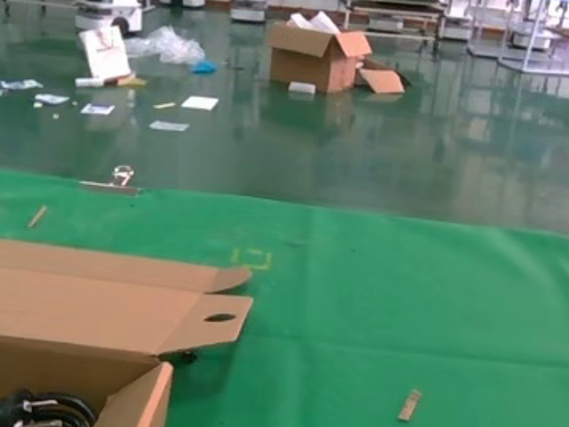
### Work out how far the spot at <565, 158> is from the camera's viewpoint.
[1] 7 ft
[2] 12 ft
[2]

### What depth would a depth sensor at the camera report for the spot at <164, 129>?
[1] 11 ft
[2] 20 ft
[1]

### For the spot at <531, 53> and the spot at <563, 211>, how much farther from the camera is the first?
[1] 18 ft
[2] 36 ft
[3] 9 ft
[3]

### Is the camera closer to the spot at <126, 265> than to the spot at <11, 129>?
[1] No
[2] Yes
[2]

